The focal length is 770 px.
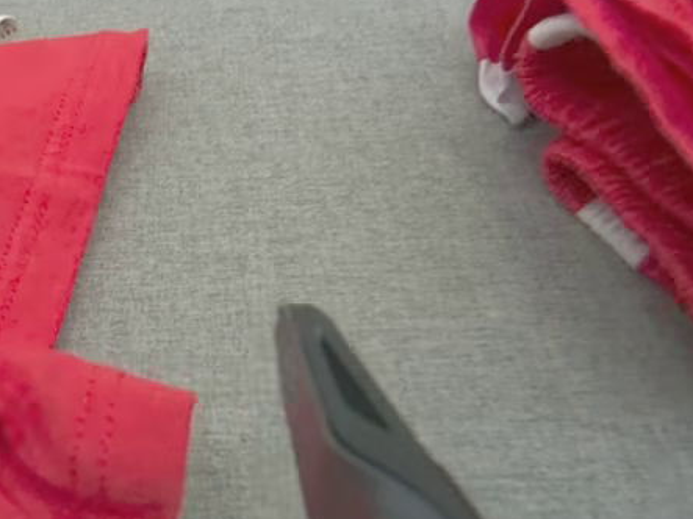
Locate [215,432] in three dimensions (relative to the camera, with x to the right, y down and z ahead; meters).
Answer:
(-0.026, 0.035, 0.157)

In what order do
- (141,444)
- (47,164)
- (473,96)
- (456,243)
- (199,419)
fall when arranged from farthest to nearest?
(473,96) > (456,243) > (47,164) > (199,419) > (141,444)

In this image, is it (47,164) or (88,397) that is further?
(47,164)

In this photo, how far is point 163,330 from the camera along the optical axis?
0.559ft

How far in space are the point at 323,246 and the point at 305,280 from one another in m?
0.01

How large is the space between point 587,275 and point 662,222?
0.02 m

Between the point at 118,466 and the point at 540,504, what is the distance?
7.9cm

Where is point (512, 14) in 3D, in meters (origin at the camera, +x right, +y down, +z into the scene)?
(0.042, -0.065, 0.227)

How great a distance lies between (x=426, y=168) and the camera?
0.714ft

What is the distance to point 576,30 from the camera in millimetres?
189

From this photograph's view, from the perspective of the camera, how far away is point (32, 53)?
20.7cm

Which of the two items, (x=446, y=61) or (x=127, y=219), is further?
(x=446, y=61)

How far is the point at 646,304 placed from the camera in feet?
0.64

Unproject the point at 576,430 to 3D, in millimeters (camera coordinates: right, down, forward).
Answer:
(43, 34, 171)

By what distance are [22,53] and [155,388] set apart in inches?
4.68

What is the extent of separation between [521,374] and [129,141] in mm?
115

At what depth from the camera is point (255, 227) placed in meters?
0.20

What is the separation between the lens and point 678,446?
6.81 inches

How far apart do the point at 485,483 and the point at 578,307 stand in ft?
0.17

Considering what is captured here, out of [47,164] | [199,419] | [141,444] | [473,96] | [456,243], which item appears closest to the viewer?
[141,444]

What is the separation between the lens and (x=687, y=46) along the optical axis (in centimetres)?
16.4

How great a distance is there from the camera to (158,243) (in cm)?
18.8

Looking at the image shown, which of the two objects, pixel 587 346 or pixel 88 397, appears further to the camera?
pixel 587 346
